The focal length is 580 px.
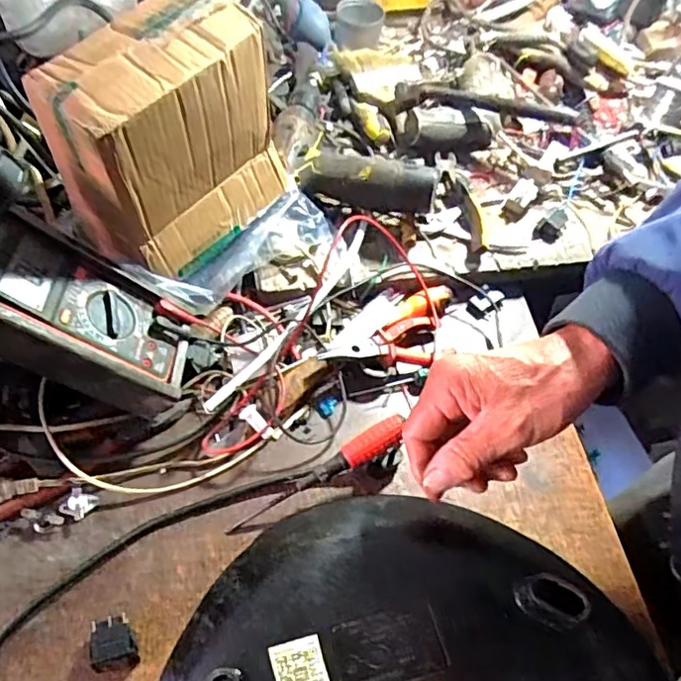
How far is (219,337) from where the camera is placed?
22.00 inches

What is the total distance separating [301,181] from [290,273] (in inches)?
3.65

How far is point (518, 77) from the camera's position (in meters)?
0.844

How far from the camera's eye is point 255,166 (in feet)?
1.824

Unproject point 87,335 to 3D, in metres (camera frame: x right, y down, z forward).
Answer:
(-0.203, -0.004, 0.458)

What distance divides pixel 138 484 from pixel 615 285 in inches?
15.14

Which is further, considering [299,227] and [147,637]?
[299,227]

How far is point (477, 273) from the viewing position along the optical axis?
0.630 metres

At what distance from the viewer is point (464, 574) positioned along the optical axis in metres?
0.355

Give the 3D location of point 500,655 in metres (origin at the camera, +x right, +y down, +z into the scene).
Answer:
(0.092, 0.182, 0.328)

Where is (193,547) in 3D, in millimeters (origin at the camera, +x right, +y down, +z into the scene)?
(-120, 169, 455)

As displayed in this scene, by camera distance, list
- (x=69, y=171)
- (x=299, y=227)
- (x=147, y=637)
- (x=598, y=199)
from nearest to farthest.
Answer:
(x=147, y=637) < (x=69, y=171) < (x=299, y=227) < (x=598, y=199)

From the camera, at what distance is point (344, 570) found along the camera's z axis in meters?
0.352

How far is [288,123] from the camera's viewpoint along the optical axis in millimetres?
648

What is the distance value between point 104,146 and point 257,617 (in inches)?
12.89

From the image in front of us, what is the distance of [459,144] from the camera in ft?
2.377

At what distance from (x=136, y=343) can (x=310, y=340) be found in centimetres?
16.8

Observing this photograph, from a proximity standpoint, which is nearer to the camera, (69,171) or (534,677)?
(534,677)

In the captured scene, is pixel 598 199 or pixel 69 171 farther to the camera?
pixel 598 199

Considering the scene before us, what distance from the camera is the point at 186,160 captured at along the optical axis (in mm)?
479

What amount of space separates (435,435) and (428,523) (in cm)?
6.8

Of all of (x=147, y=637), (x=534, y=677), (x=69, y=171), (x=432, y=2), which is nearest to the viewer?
(x=534, y=677)

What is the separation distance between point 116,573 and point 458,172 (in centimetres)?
55.8
